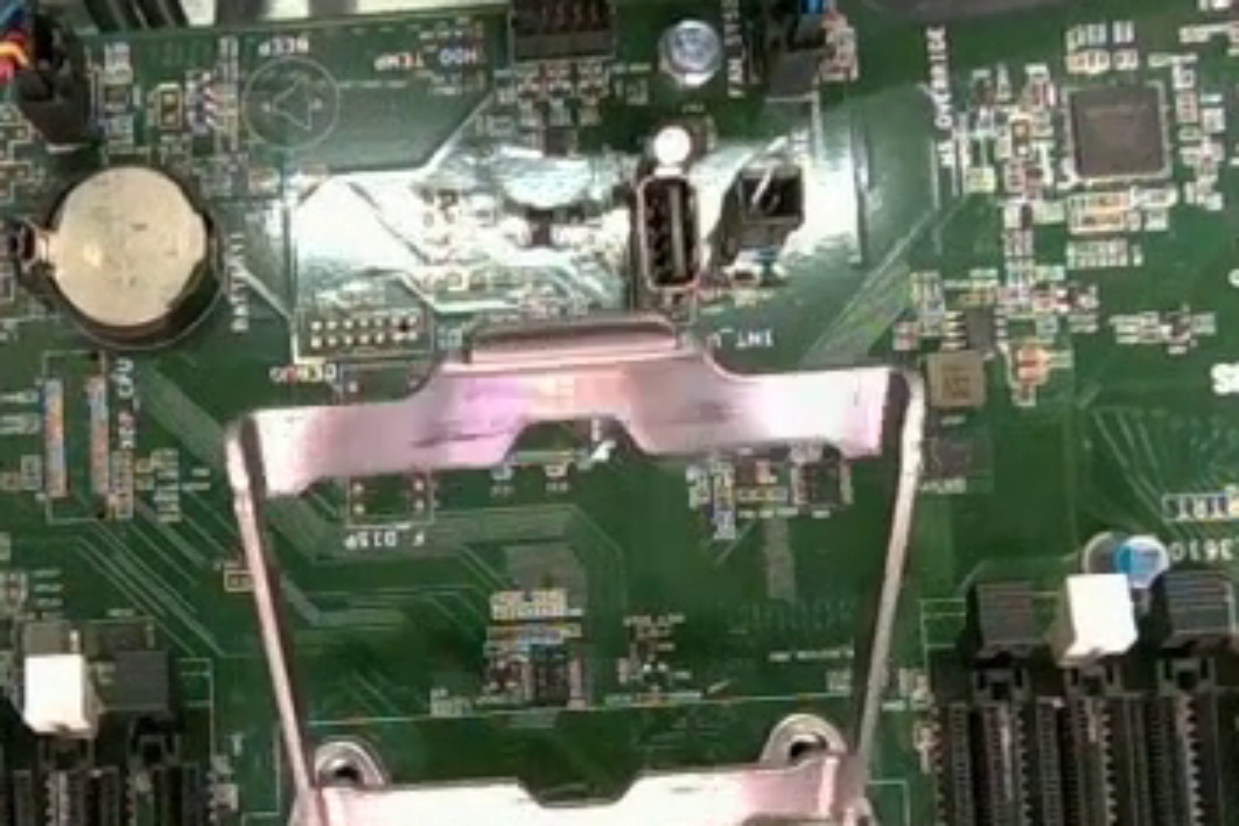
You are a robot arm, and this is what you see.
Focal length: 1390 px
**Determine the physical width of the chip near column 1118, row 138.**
0.4 inches

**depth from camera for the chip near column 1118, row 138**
6.7 inches

